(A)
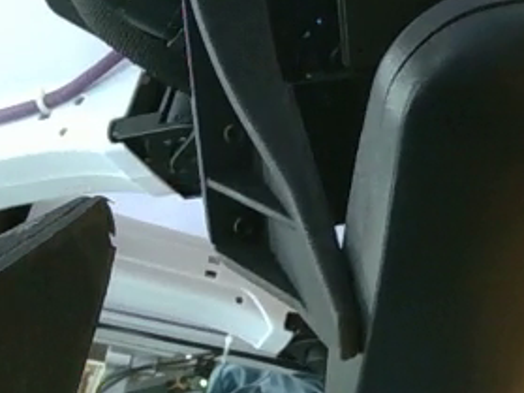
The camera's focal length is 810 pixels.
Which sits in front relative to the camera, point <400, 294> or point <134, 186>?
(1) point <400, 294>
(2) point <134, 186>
(1)

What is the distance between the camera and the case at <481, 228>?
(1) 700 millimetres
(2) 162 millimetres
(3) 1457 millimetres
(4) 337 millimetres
(2)

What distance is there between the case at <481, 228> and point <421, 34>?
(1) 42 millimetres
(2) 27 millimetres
(1)

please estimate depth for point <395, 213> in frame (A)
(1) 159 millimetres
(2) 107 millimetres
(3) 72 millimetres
(1)

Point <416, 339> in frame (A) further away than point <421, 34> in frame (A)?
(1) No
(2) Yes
(2)

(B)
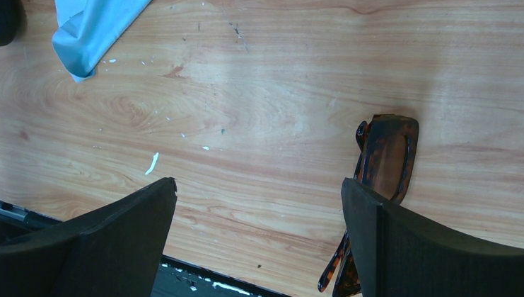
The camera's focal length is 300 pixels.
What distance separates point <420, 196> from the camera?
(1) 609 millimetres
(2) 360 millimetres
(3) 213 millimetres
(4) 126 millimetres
(3)

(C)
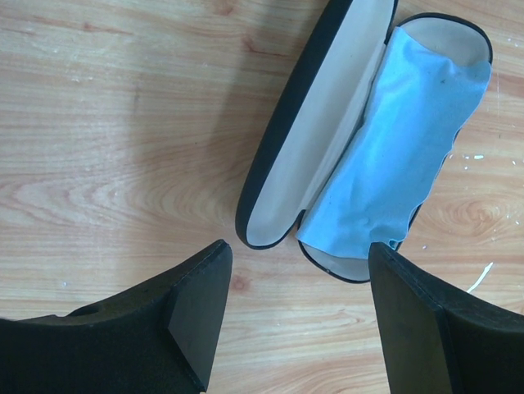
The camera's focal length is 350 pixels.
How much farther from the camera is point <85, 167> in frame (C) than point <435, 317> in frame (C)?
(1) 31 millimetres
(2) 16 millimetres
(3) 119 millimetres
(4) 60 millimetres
(3)

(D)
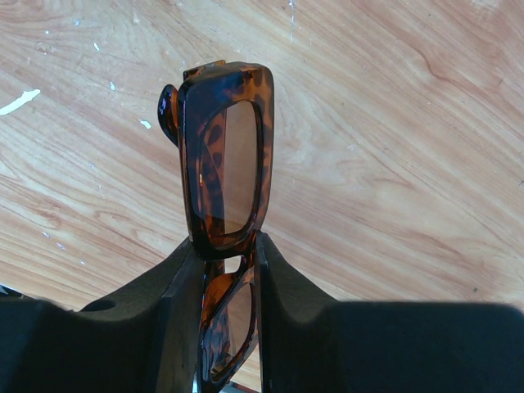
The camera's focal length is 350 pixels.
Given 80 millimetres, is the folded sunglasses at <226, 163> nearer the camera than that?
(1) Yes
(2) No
(2)

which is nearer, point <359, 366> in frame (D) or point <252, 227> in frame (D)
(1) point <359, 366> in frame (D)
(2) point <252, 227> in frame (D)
(1)

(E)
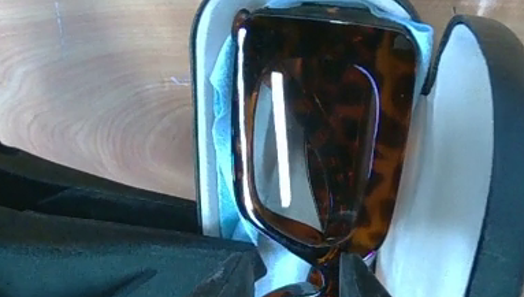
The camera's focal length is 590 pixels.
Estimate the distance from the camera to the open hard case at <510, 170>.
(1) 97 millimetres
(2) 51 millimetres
(1)

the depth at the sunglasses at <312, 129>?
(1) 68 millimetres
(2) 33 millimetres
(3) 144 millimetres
(3)

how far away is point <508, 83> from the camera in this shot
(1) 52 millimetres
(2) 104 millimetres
(2)

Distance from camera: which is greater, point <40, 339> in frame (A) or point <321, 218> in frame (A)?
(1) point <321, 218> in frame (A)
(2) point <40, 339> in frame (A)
(1)

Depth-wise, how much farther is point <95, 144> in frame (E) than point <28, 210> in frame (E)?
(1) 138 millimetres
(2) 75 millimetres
(2)

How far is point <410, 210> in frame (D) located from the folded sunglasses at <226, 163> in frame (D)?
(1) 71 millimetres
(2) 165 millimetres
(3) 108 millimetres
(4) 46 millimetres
(2)

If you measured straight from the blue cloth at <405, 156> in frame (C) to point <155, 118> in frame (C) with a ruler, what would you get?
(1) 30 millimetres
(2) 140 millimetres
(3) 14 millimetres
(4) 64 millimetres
(2)

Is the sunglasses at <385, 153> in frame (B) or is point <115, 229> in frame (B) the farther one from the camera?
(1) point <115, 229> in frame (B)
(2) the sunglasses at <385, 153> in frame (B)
(2)

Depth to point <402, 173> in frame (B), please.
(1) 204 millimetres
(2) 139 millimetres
(1)

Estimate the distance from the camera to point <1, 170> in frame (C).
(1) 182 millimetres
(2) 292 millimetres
(1)

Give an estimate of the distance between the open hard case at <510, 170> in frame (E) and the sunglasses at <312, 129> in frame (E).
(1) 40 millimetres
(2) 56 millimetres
(2)

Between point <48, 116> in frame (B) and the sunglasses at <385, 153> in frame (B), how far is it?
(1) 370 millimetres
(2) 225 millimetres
(1)

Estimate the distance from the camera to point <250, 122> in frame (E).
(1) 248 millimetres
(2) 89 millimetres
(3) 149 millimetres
(3)

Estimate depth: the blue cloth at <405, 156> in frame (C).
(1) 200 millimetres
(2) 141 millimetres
(1)

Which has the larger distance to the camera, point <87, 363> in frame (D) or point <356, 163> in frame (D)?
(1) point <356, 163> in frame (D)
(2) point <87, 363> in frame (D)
(1)

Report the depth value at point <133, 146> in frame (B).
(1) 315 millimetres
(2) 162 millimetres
(1)

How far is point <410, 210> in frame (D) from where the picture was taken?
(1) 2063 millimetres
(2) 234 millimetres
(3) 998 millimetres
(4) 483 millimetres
(2)

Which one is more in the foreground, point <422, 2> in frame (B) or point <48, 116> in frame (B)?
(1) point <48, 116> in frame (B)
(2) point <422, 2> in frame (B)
(2)

